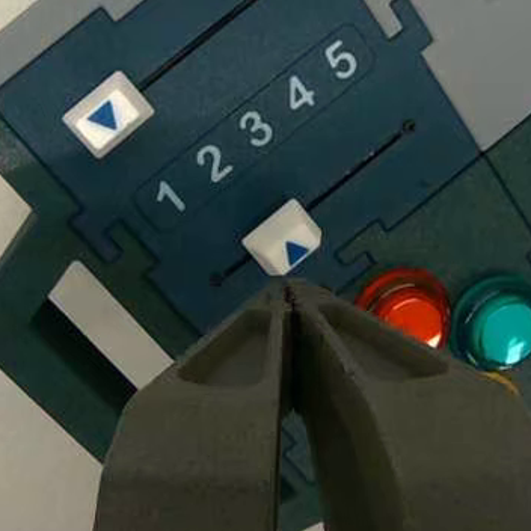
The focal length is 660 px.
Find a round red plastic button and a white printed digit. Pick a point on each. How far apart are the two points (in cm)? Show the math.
Round red plastic button: at (406, 308), depth ≈ 19.2 cm
White printed digit: at (214, 165), depth ≈ 17.8 cm
Gap across the image ≈ 7.0 cm
Depth gap = 19.2 - 17.8 = 1.4 cm
Straight-line distance = √(gap across the image² + depth gap²) = √(7.0² + 1.4²) = 7.1 cm
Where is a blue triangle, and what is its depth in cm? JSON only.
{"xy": [297, 254], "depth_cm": 17.9}
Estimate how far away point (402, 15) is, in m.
0.180
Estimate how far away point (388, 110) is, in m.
0.185
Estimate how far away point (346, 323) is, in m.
0.109
